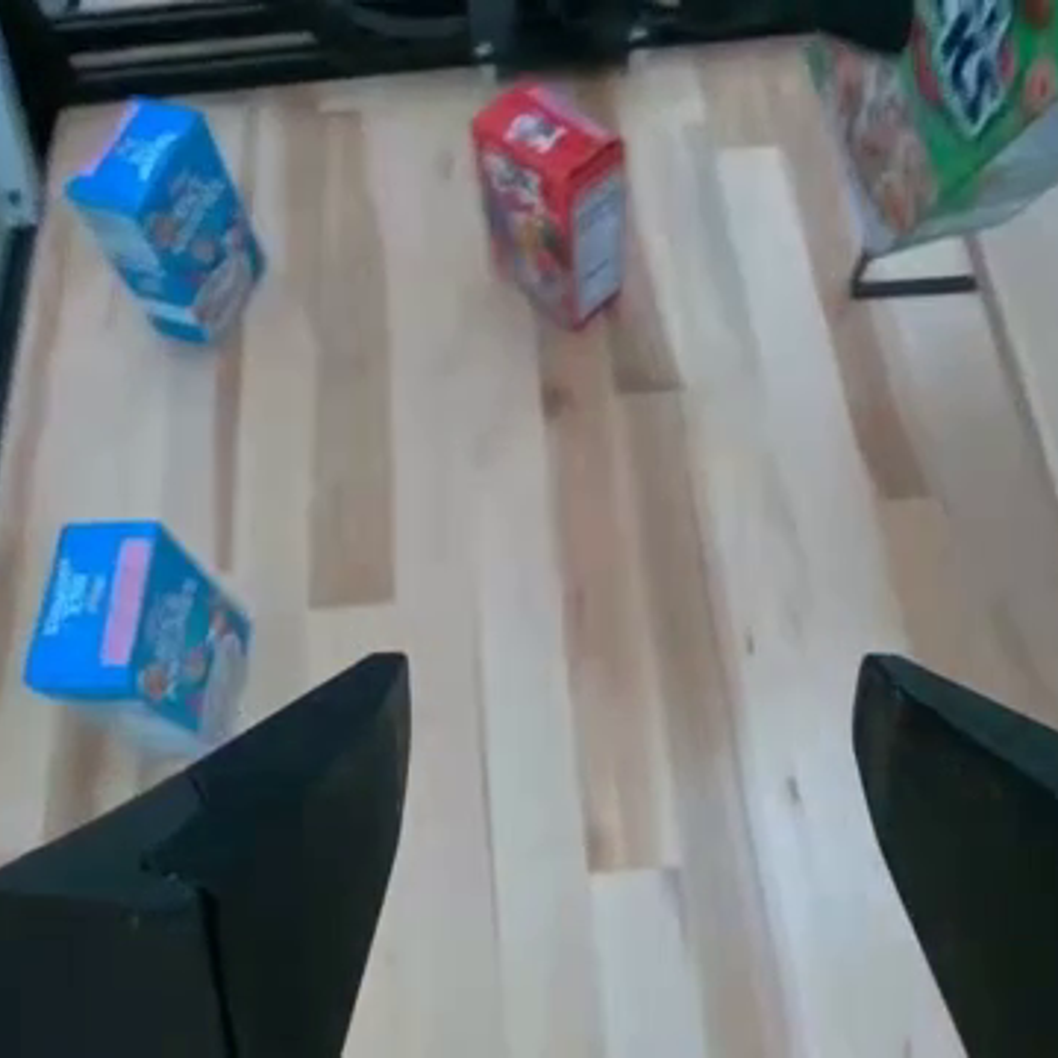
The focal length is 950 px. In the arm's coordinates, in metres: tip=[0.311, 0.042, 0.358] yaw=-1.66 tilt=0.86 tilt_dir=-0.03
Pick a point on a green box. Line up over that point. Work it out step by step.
Green box: pixel (1024, 77)
Going straight down, the gripper lands at: (631, 967)
Error right in the image ≈ 0.091 m
Error up in the image ≈ 0.153 m
Image right, in the arm's axes = (cos(yaw), sin(yaw)) = (cos(-1.66), sin(-1.66)) = (-0.089, -0.996)
Image up, in the arm's axes = (-sin(yaw), cos(yaw)) = (0.996, -0.089)
Move = error right × image right + error up × image up = 0.091 × (-0.089, -0.996) + 0.153 × (0.996, -0.089) = (0.144, -0.104) m
New position = tip + move = (0.311, 0.042) + (0.144, -0.104) = (0.455, -0.062) m
Distance to move = √(0.144² + (-0.104)²) = 0.178 m
Lined up before moving (within 0.02 m)? 0.178 ≥ 0.02, so no
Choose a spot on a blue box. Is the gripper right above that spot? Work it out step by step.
Blue box: pixel (142, 630)
Going straight down, the gripper lands at: (631, 967)
Error right in the image ≈ -0.196 m
Error up in the image ≈ 0.115 m
Image right, in the arm's axes = (cos(yaw), sin(yaw)) = (cos(-1.66), sin(-1.66)) = (-0.089, -0.996)
Image up, in the arm's axes = (-sin(yaw), cos(yaw)) = (0.996, -0.089)
Move = error right × image right + error up × image up = -0.196 × (-0.089, -0.996) + 0.115 × (0.996, -0.089) = (0.132, 0.185) m
New position = tip + move = (0.311, 0.042) + (0.132, 0.185) = (0.443, 0.227) m
Distance to move = √(0.132² + 0.185²) = 0.227 m
Lined up (within 0.02 m)? 0.227 ≥ 0.02, so no
